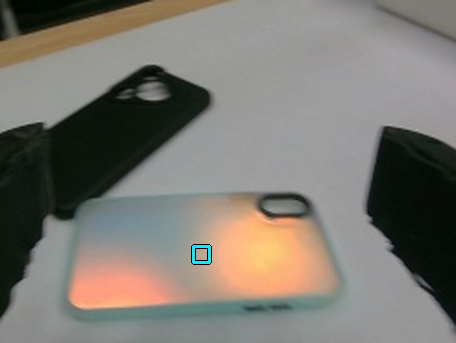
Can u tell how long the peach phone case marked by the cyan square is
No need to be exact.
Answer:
The estimate for the length of the peach phone case marked by the cyan square is 15 centimetres.
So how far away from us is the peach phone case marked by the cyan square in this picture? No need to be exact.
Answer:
As far as I can tell, the peach phone case marked by the cyan square is 23 centimetres from the camera.
